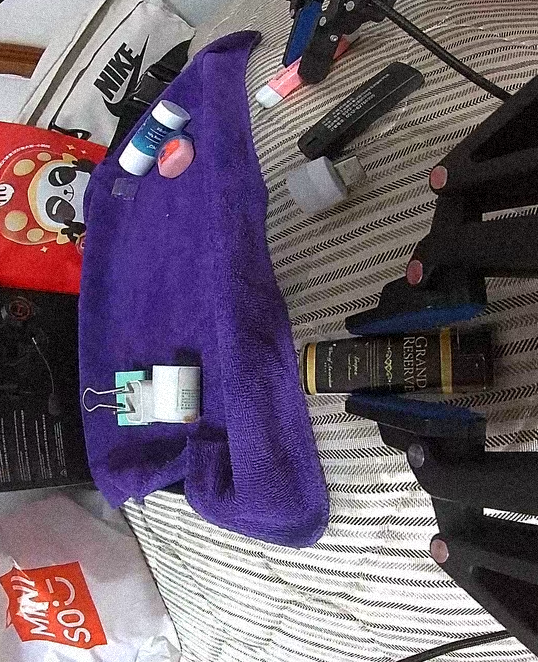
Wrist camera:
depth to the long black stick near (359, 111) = 0.123m
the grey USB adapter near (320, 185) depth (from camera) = 0.125m
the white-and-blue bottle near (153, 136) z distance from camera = 0.233m
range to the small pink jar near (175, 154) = 0.210m
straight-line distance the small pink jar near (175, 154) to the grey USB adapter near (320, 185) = 0.147m
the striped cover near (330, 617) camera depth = 0.112m
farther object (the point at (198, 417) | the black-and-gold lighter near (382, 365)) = The point at (198, 417)
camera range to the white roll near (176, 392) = 0.161m
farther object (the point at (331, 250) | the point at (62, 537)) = The point at (62, 537)
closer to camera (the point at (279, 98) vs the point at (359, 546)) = The point at (359, 546)
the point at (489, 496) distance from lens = 0.047m
